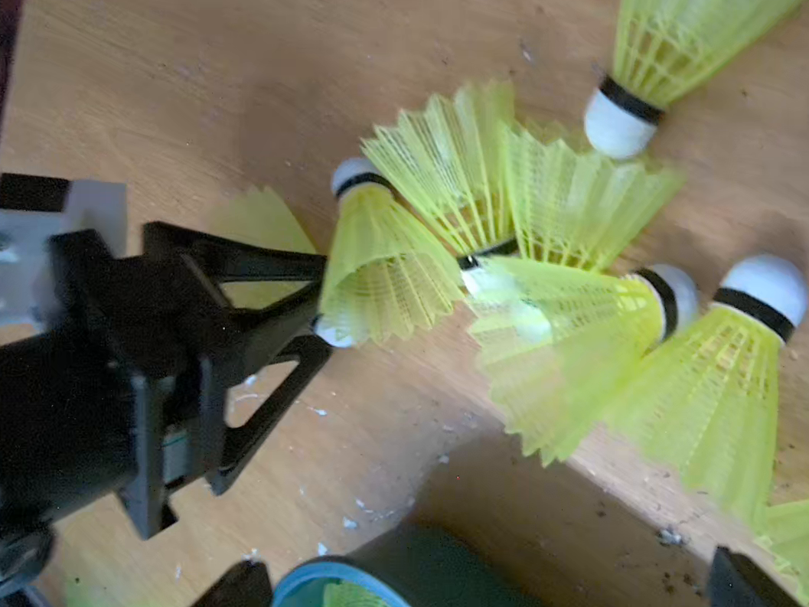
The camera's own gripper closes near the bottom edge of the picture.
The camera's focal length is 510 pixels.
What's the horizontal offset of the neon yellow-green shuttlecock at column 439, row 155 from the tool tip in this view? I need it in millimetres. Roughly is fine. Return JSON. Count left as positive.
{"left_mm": 13}
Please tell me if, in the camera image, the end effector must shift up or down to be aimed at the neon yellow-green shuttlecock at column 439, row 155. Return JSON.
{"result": "up"}
